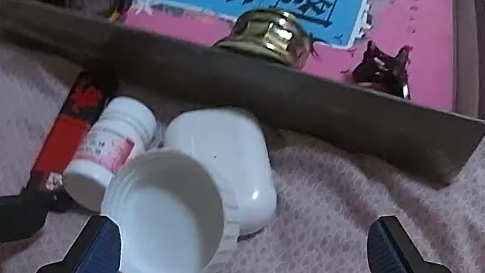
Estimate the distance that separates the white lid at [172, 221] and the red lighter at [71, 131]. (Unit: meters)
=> 0.071 m
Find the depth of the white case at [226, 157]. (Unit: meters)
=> 0.171 m
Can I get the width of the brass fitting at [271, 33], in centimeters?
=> 3.6 cm
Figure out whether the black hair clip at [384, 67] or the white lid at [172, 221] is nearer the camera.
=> the white lid
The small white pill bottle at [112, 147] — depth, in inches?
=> 6.6 in
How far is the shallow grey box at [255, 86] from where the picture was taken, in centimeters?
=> 17.9 cm
